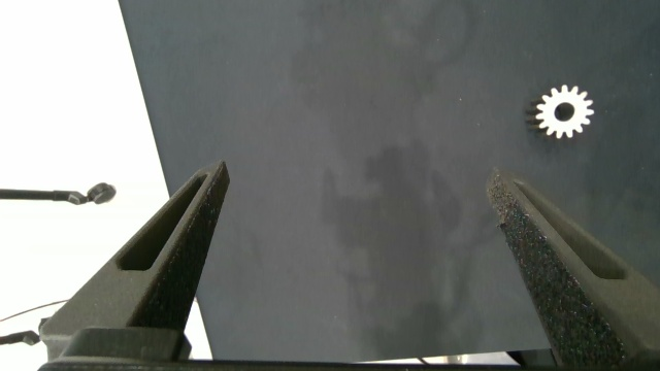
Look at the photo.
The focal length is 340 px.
Estimate depth: pixel 367,110.
~32.9cm

Can you tell me whether pixel 179,112 or the loose gear at 564,111 is closer to the camera?
the loose gear at 564,111

Need depth of pixel 389,62 from the camera.
~31.9cm

Checking: how far is pixel 343,179 from my camera right now?
~34.3cm

Pixel 224,352 and the loose gear at 564,111: distance?
~43.3cm

